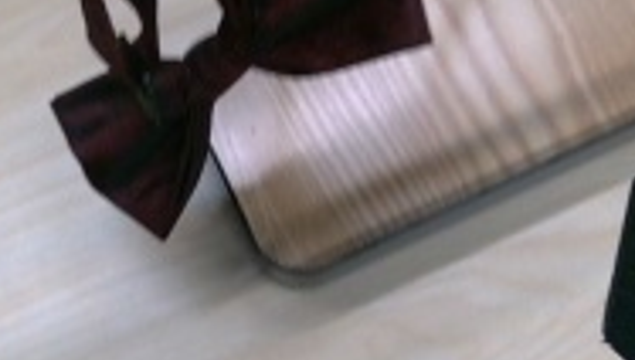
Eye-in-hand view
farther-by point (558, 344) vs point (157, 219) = 4 centimeters
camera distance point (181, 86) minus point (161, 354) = -5 centimeters
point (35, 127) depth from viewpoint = 29 centimeters
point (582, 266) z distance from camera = 28 centimeters
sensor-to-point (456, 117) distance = 29 centimeters
